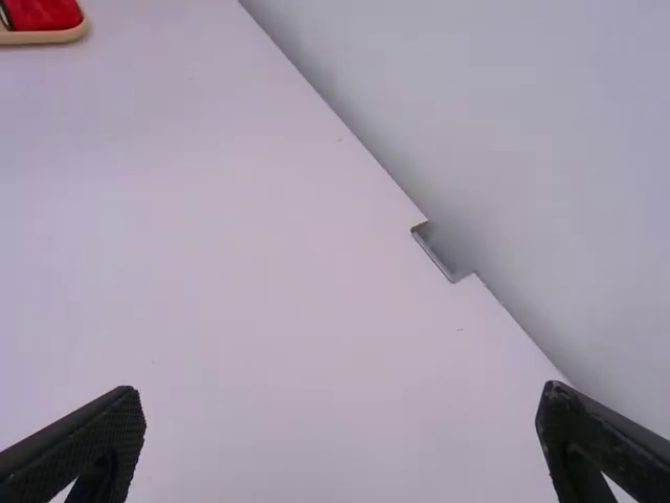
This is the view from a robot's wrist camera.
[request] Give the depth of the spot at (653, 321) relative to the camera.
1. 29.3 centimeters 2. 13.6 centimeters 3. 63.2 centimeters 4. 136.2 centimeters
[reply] 1
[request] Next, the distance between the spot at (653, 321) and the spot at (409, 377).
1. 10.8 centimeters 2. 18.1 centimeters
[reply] 2
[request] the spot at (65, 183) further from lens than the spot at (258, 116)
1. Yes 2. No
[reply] 2
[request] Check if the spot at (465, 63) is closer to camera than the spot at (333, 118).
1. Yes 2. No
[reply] 1
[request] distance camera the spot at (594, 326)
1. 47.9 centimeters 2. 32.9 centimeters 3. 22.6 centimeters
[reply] 2
